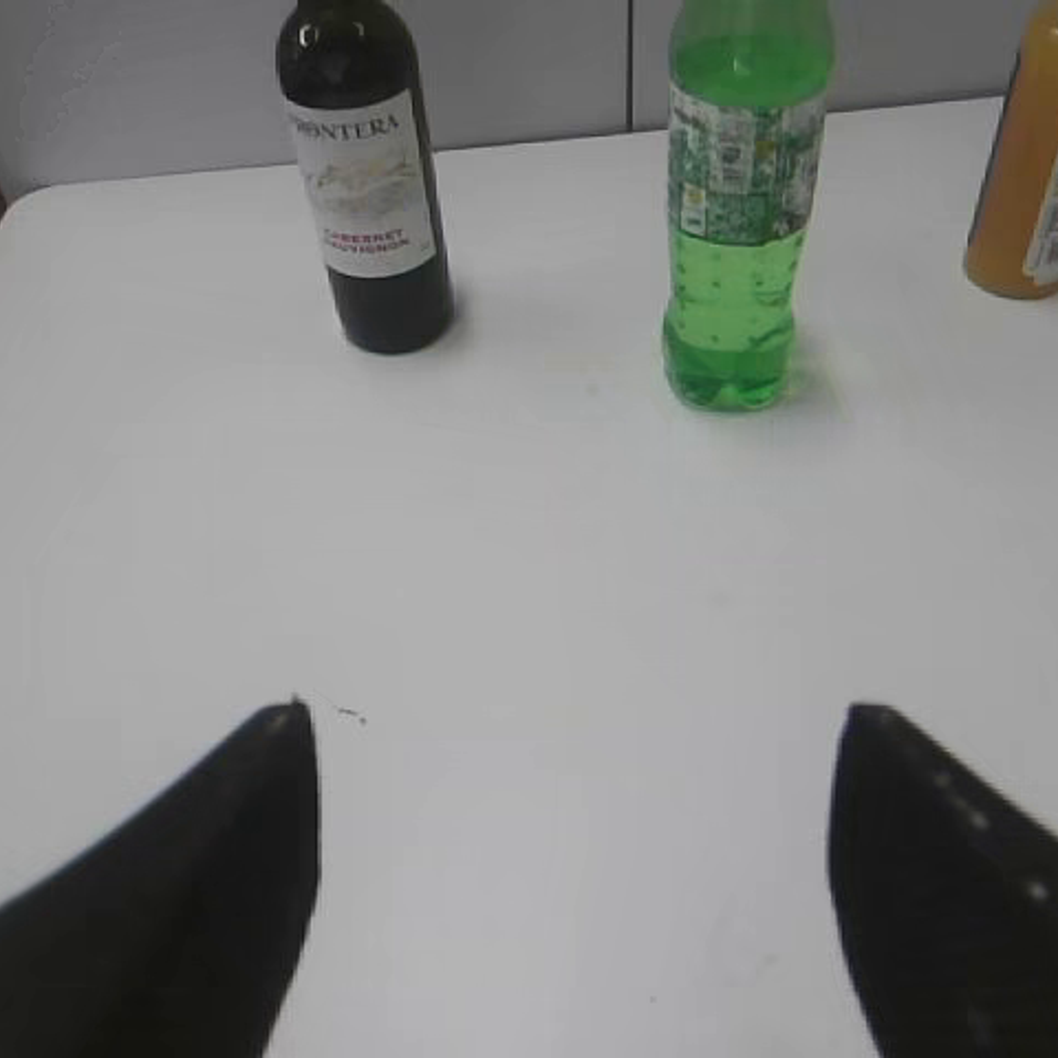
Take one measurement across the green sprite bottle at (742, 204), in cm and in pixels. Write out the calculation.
True span ≈ 5.3 cm
Endpoints: (669, 202), (810, 206)
Apparent span = √((810 − 669)² + (206 − 202)²) = 141 px
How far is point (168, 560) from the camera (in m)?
0.435
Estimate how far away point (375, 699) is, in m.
0.386
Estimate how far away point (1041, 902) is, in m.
0.079
